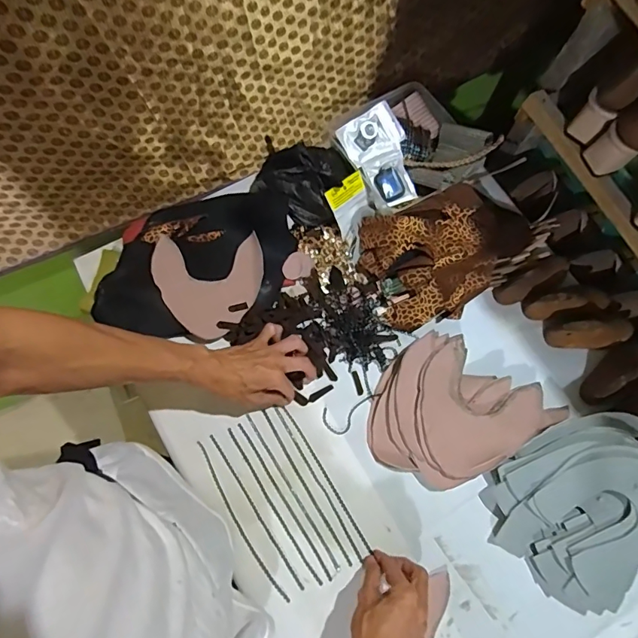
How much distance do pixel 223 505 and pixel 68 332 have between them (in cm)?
33.0

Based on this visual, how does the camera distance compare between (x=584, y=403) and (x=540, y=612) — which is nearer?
(x=540, y=612)

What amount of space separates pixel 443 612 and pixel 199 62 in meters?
0.821

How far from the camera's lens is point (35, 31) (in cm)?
50.7

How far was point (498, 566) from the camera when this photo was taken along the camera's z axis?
24.23 inches

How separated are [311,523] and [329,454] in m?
0.093

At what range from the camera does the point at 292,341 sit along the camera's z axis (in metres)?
0.620

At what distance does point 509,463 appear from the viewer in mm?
622

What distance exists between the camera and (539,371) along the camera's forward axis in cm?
71.1

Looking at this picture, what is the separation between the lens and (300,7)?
2.094ft

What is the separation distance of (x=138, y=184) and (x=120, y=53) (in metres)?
0.249

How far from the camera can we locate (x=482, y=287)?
682 millimetres

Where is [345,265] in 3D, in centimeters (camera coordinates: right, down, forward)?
(4.2, -8.4, 70.9)

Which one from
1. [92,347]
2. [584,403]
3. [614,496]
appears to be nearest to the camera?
[92,347]

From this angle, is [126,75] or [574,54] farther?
[574,54]

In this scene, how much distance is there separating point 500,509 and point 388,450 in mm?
175

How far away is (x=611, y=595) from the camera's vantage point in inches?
22.64

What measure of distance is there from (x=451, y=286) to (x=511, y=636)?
0.472m

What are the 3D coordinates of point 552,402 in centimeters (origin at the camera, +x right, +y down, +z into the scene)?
(35.4, 12.7, 68.7)

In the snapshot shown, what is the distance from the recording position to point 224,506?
24.03 inches

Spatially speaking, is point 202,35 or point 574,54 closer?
point 202,35

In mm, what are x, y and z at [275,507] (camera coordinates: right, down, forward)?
(-59, 259, 623)

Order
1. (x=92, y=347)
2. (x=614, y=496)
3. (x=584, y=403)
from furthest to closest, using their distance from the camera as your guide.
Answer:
(x=584, y=403), (x=614, y=496), (x=92, y=347)
